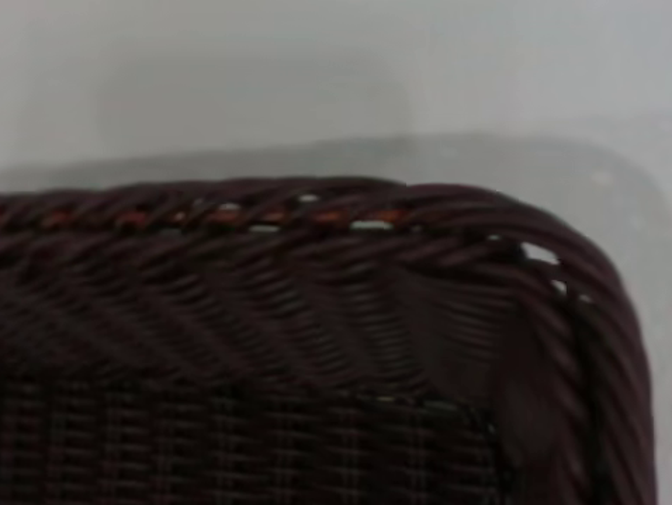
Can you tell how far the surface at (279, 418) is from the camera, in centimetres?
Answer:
29.6 cm.
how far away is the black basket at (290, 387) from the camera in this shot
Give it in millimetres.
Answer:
296 mm.
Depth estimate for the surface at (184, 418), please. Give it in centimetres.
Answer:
30.1 cm.
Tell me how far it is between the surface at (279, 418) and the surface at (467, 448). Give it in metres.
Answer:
0.065 m.
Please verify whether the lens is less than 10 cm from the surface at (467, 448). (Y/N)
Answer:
N.
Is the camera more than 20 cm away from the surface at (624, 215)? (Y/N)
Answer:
Y.
